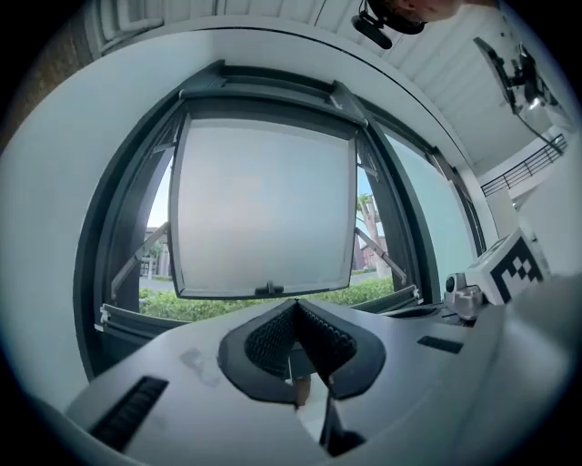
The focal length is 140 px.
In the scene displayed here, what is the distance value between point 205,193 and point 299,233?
1.384 feet

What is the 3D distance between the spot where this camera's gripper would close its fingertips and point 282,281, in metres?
0.50

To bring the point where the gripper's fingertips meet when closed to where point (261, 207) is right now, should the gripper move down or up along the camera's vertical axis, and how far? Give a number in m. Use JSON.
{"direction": "up", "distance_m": 0.156}

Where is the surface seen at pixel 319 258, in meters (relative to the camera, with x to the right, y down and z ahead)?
(0.118, 0.119, 0.623)

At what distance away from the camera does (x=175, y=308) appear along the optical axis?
2.944 feet

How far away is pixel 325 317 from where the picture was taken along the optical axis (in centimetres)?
7.1

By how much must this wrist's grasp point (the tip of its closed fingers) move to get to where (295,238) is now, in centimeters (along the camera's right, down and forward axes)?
(-0.4, -2.6, 47.8)

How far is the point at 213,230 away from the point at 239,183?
0.704 ft

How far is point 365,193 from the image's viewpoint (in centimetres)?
58.6

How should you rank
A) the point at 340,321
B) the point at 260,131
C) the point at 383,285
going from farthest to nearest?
the point at 383,285 → the point at 260,131 → the point at 340,321

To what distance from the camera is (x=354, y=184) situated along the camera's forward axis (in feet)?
2.01

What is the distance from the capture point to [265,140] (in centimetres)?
52.5

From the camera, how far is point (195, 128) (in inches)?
17.01

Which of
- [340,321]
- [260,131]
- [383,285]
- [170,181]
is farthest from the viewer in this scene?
[383,285]

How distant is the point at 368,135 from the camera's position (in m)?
0.51

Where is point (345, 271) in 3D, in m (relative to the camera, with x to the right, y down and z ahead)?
(0.255, 0.197, 0.652)

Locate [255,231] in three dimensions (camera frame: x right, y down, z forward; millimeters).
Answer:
(-154, -3, 541)

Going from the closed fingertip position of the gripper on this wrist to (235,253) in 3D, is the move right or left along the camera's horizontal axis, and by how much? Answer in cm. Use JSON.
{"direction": "left", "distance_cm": 24.1}

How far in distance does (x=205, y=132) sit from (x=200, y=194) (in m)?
0.28

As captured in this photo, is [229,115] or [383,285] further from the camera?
[383,285]

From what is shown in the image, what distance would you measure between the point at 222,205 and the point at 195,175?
0.17 metres

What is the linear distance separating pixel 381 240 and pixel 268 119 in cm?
70.3

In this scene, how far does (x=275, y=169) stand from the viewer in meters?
0.55

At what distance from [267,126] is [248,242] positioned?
1.708 ft

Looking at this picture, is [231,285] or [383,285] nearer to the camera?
[231,285]

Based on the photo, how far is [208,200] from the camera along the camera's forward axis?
1.577 feet

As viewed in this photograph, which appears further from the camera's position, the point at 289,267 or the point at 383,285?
the point at 383,285
